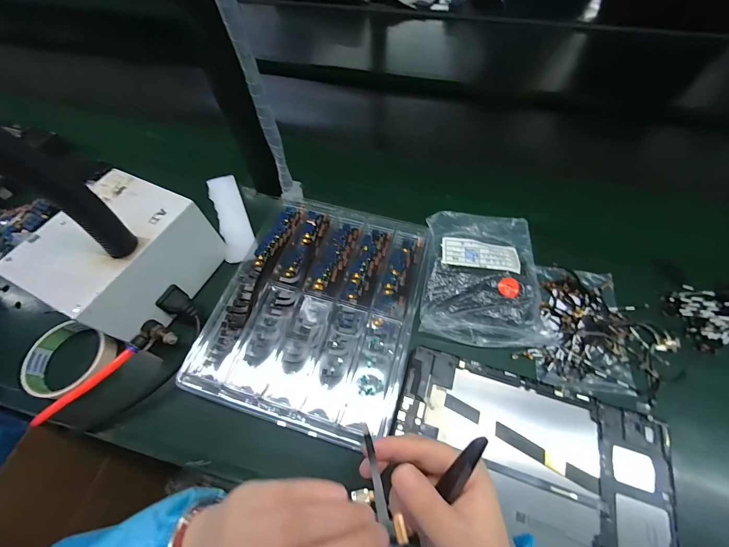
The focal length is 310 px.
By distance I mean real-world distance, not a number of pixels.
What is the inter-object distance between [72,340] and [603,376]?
620 millimetres

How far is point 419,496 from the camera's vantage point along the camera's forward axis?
0.163m

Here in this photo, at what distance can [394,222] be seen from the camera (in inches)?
16.63

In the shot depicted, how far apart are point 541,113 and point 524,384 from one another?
39.36 inches

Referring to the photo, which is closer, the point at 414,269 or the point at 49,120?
the point at 414,269

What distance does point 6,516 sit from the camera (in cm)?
49.2

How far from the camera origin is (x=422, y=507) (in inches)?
6.39

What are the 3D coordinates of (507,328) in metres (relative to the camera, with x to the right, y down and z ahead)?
(0.159, 0.061, 0.341)

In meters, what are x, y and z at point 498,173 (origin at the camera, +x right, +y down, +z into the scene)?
(0.484, -0.360, 1.103)

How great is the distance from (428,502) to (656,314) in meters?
0.378

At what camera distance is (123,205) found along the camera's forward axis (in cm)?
34.0

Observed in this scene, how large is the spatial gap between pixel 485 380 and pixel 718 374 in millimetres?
334

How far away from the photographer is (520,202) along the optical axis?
1.107 m

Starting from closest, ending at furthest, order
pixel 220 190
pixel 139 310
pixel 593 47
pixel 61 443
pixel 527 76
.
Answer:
pixel 139 310 → pixel 220 190 → pixel 61 443 → pixel 593 47 → pixel 527 76

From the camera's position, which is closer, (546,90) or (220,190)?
(220,190)

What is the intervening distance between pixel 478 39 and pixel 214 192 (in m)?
0.902

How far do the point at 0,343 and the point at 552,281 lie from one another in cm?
71.3

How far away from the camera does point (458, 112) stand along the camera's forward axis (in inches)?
41.05

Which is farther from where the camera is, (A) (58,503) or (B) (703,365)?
(A) (58,503)

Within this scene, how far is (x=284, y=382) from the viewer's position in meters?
0.322

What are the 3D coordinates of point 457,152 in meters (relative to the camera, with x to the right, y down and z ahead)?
(0.338, -0.440, 1.110)

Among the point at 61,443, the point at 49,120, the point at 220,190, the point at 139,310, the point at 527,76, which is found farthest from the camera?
the point at 49,120

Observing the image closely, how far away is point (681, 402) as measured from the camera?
31.8 centimetres
